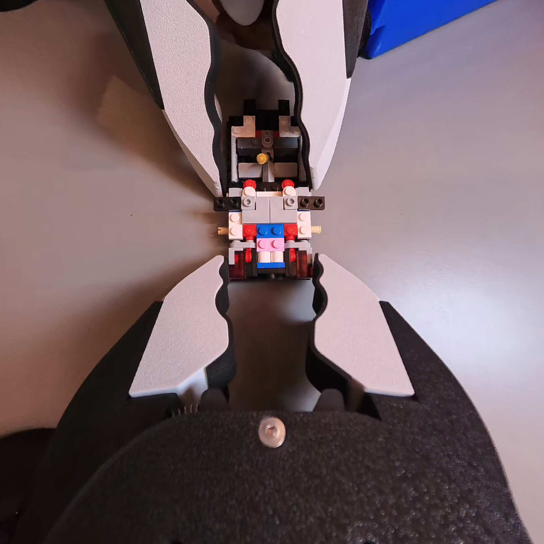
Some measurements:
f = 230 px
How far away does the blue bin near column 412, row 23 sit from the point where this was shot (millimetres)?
164 millimetres
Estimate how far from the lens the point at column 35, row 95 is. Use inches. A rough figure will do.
7 inches
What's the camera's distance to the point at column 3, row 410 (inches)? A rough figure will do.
5 inches
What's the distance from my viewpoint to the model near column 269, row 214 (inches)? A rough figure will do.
5 inches
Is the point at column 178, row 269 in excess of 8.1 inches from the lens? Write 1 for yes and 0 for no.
0
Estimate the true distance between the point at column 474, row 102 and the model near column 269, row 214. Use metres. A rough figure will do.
0.19 metres
